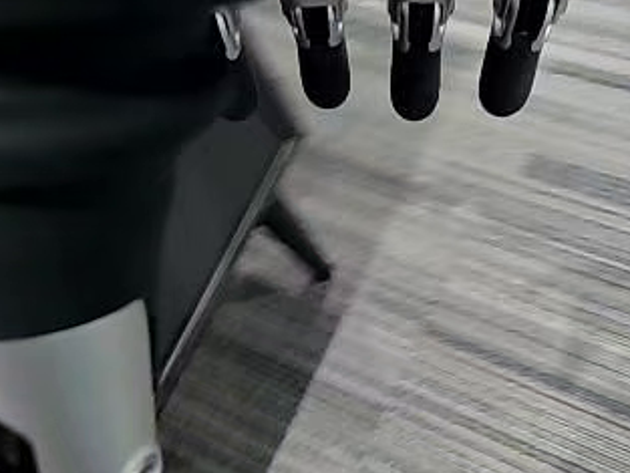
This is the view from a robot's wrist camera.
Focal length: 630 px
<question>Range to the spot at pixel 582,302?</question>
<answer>It's about 59.0cm away.</answer>
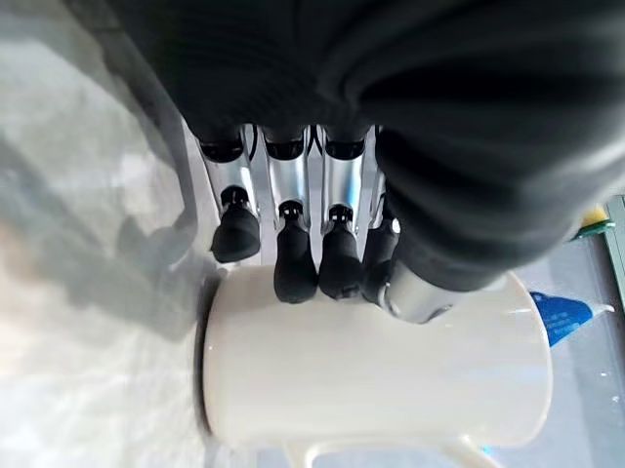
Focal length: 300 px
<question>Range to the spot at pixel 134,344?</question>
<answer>It's about 9.6cm away.</answer>
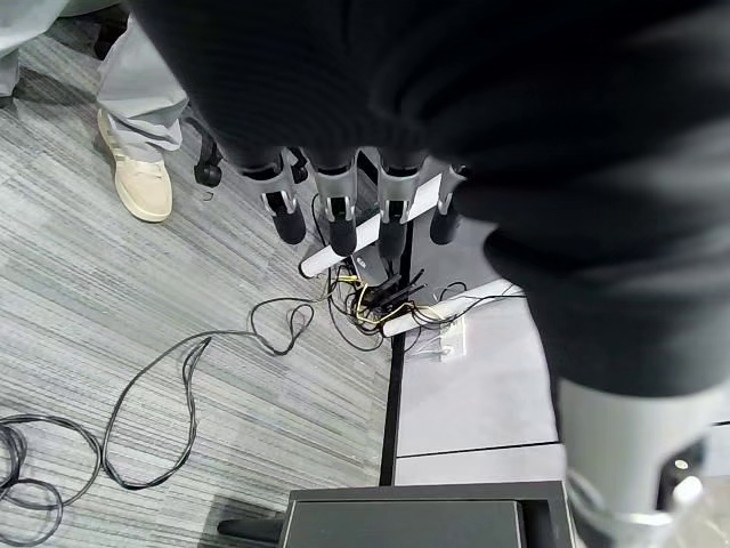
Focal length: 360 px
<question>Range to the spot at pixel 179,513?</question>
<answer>It's about 59.1cm away.</answer>
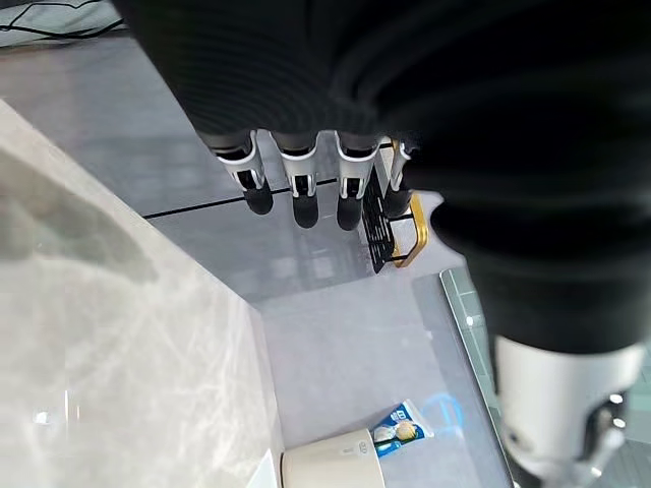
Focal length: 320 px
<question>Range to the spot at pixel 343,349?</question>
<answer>It's about 49.0cm away.</answer>
